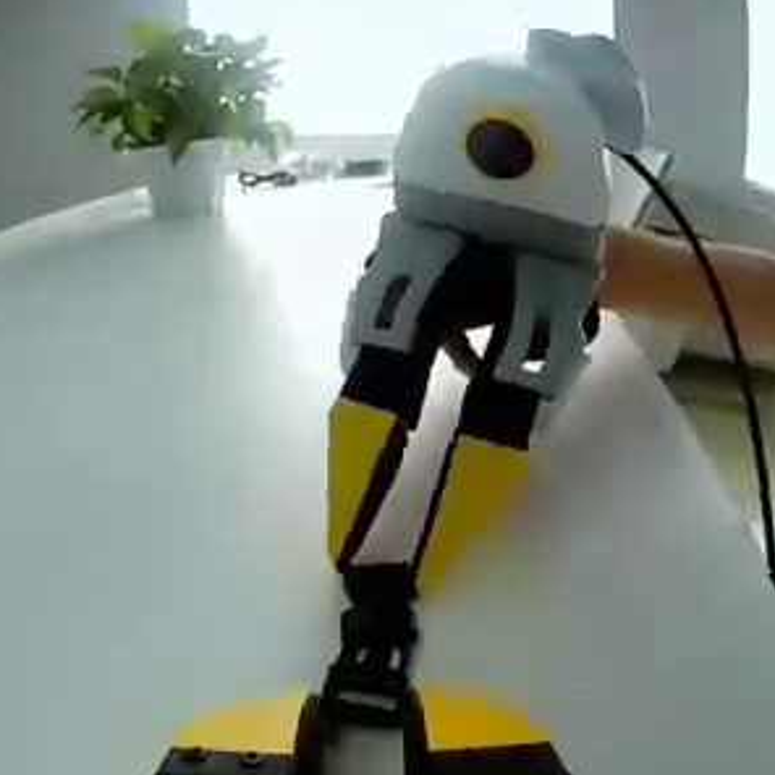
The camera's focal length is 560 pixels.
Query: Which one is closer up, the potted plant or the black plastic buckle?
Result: The black plastic buckle.
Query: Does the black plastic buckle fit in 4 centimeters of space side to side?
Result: Yep.
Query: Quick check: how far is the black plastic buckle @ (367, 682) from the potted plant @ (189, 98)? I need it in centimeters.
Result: Approximately 88.6 centimeters.
